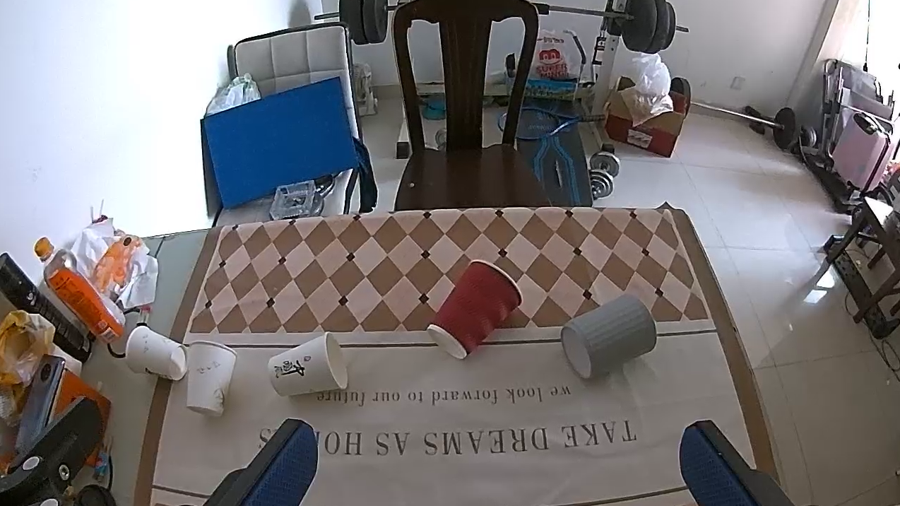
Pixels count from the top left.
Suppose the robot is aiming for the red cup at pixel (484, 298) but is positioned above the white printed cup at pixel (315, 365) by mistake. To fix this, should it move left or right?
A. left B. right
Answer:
B
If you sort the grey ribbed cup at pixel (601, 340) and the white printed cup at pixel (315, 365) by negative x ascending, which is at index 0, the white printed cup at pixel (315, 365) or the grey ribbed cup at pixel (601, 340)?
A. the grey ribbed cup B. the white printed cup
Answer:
A
